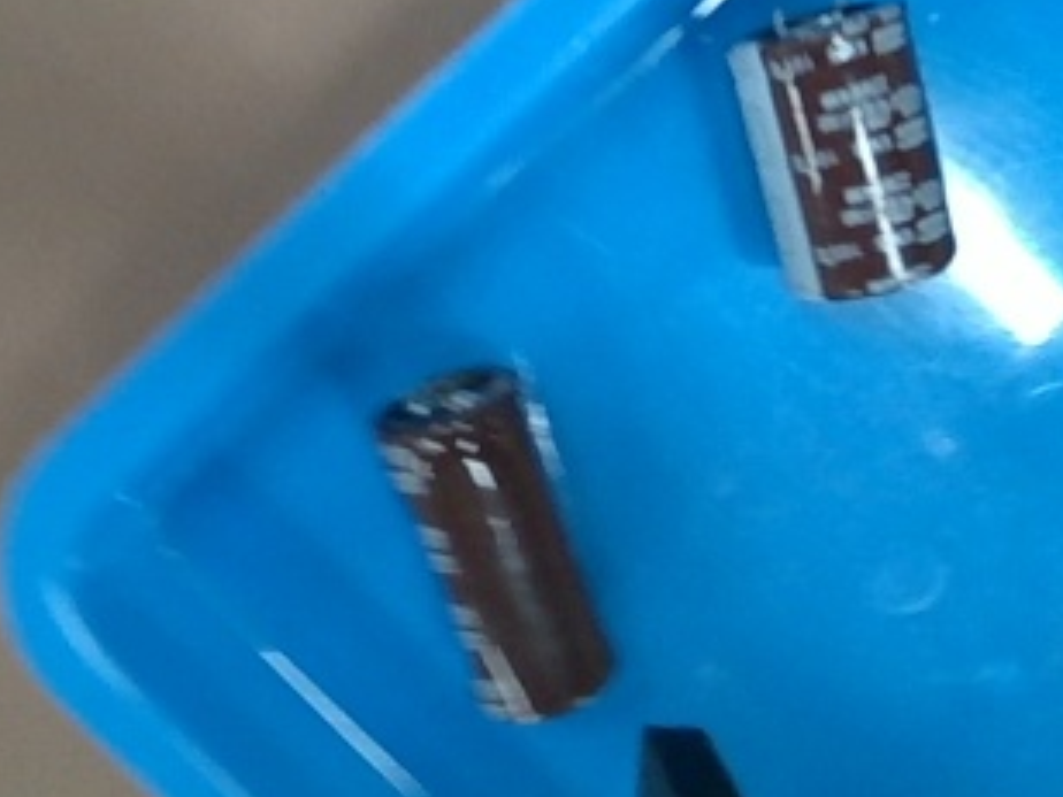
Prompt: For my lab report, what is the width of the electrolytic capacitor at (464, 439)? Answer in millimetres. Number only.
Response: 24

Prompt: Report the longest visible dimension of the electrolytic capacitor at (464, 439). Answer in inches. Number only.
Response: 2.6

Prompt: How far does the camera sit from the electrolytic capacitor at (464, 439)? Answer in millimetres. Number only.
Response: 236

